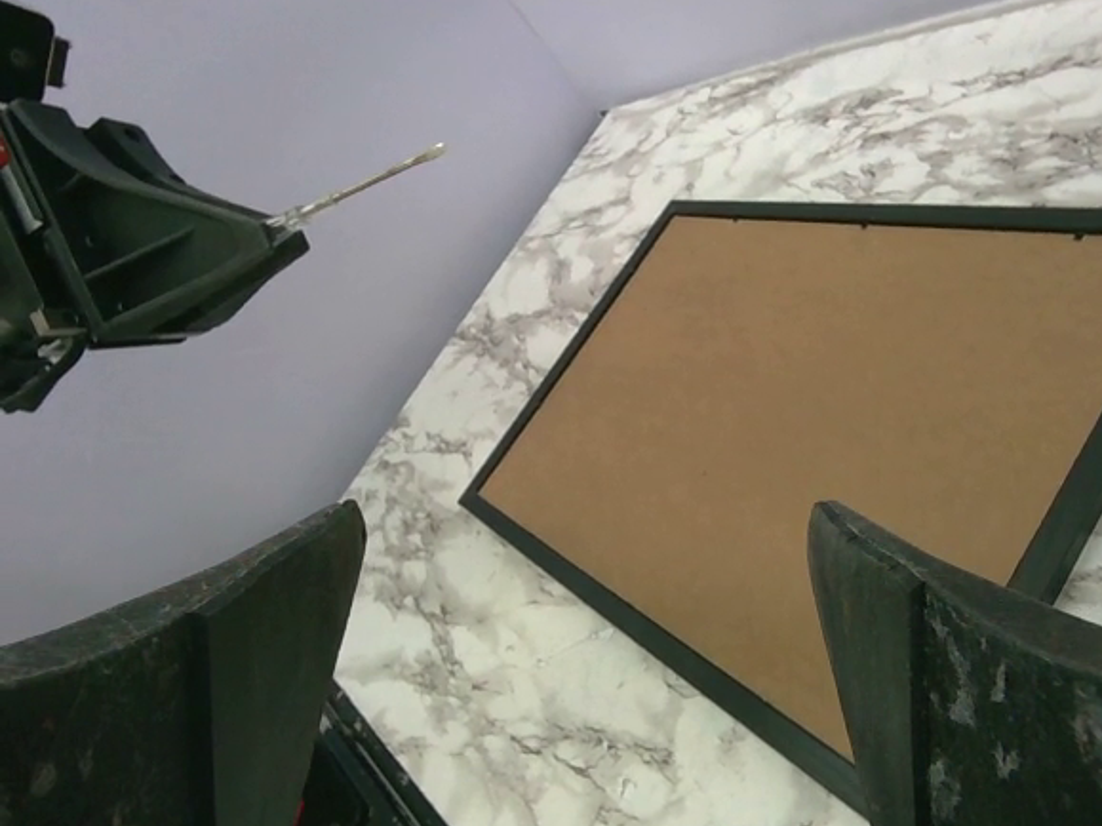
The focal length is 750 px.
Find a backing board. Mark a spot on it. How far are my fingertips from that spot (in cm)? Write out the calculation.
Where the fingertips would meet: at (585, 520), depth ≈ 14.9 cm
Backing board: at (954, 373), depth ≈ 40.9 cm
Forward = object depth - fingertip depth = 40.9 - 14.9 = 26.0 cm
Right of the fingertips ≈ 19.3 cm
Down from the fingertips ≈ -4.6 cm
Distance = sqrt(forward^2 + right^2 + down^2) = sqrt(26.0^2 + 19.3^2 + (-4.6)^2) = 32.7 cm
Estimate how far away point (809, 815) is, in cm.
34.0
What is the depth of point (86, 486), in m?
0.704
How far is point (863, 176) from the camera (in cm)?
56.6
